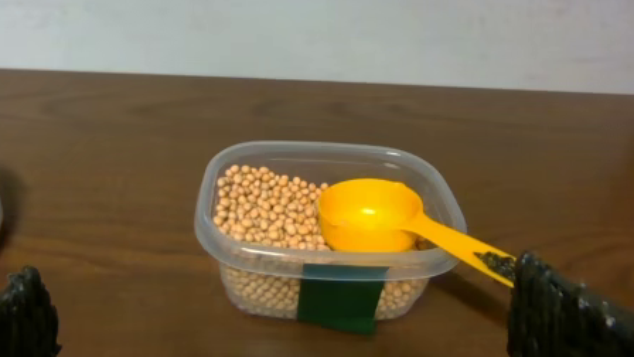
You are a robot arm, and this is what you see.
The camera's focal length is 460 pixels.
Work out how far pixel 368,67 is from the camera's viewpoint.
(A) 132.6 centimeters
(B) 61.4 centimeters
B
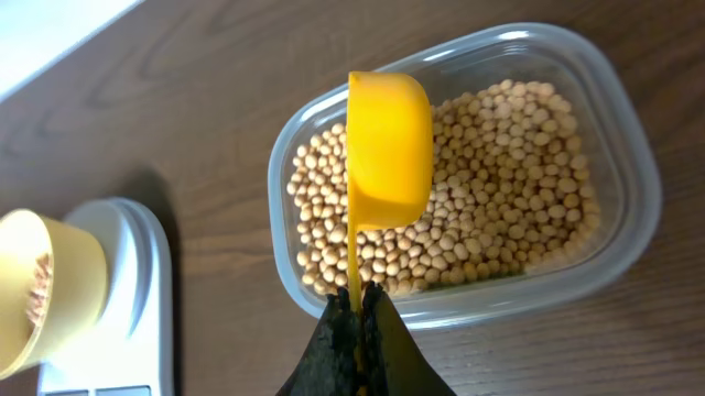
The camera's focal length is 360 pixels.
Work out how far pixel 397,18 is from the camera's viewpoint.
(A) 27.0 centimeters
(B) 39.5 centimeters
A
